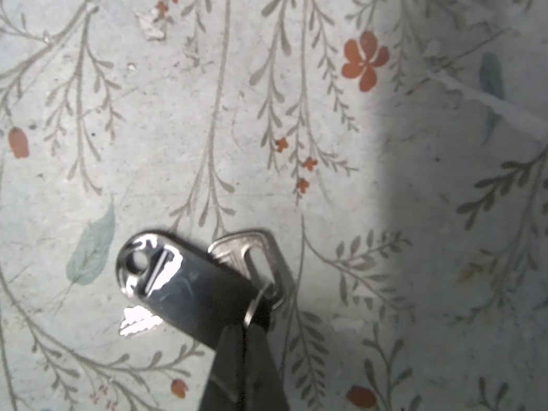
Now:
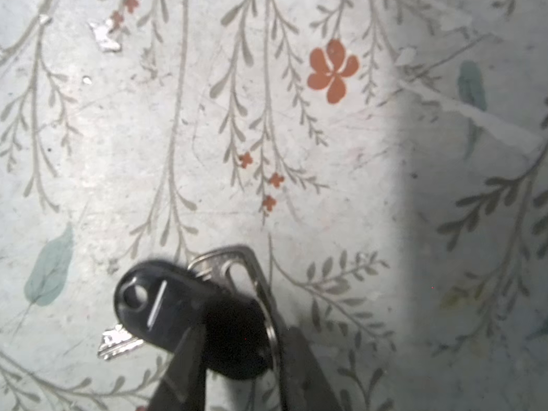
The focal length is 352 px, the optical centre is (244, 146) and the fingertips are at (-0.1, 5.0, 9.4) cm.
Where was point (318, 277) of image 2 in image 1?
[347, 254]
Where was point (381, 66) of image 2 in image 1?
[410, 57]
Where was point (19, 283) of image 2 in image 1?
[61, 264]
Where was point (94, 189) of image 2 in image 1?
[136, 172]
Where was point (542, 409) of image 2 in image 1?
[545, 373]
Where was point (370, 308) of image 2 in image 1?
[393, 283]
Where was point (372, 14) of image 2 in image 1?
[403, 8]
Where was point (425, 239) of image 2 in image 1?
[445, 218]
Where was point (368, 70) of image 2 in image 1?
[398, 60]
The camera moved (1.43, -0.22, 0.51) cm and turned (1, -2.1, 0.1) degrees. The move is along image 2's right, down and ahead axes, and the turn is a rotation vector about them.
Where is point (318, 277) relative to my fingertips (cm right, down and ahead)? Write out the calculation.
Same point in image 1: (347, 254)
Lens distortion: small
With the camera's turn undone = (347, 254) rotated by (-1, 2.1, -0.1) degrees = (362, 262)
Disparity in x = 362 - 318 = 44 px
Pixels from centre = 362 - 244 = 118 px
Depth = (focal length · move right - pixels from centre · move ahead) / disparity = (352 · 1.43 - 118 · 0.51) / 44 = (503.36 - 60.18) / 44 = 443.18 / 44 = 10.1 cm
Right of the camera ≈ 2.1 cm
Down from the camera ≈ 3.5 cm
From the fingertips = (right, down, depth) - fingertips = (2.1, 3.5, 10.1) - (-0.1, 5.0, 9.4) = (2.2, -1.5, 0.7) cm
Would the fingertips close on that exact spot? maybe
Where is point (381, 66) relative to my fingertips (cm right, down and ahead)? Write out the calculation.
Same point in image 1: (410, 57)
Lens distortion: small
With the camera's turn undone = (410, 57) rotated by (-1, 2.1, -0.1) degrees = (425, 62)
Disparity in x = 425 - 381 = 44 px
Pixels from centre = 425 - 244 = 181 px
Depth = (focal length · move right - pixels from centre · move ahead) / disparity = (352 · 1.43 - 181 · 0.51) / 44 = (503.36 - 92.31) / 44 = 411.05 / 44 = 9.3 cm
Right of the camera = (x - centre x) · depth / focal length = (381 - 244) · 9.3 / 352 = 3.6 cm
Down from the camera = (y - centre y) · depth / focal length = (66 - 146) · 9.3 / 352 = -2.1 cm
From the fingertips = (right, down, depth) - fingertips = (3.6, -2.1, 9.3) - (-0.1, 5.0, 9.4) = (3.7, -7.1, -0.1) cm
Would the fingertips close on that exact spot? no
